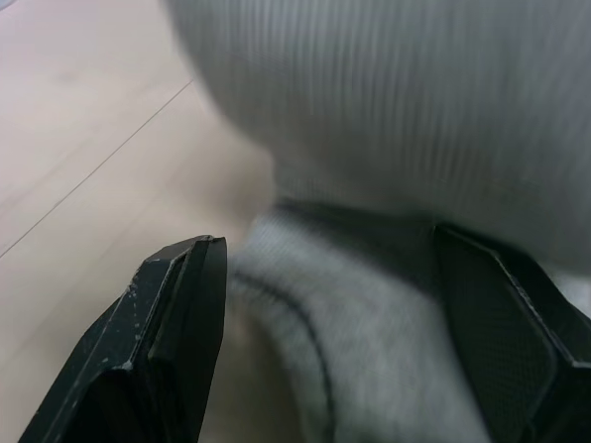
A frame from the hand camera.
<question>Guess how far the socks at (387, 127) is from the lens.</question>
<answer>Approximately 2 inches.</answer>
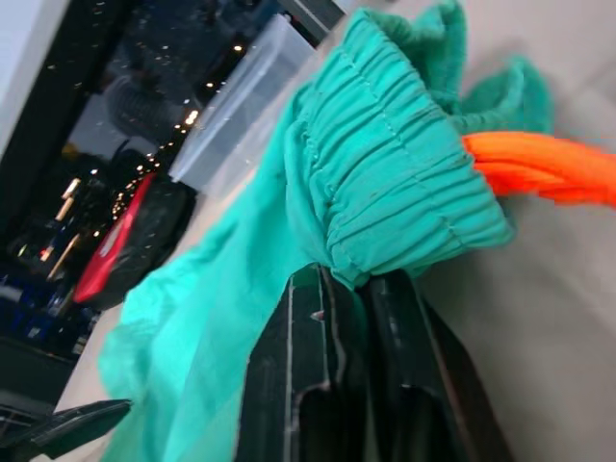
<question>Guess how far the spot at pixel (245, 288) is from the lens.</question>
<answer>Approximately 5 inches.</answer>
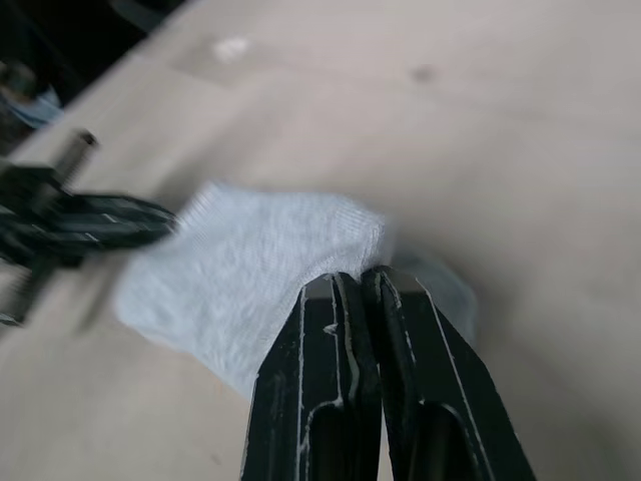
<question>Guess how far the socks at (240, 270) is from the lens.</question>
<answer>Approximately 7 inches.</answer>
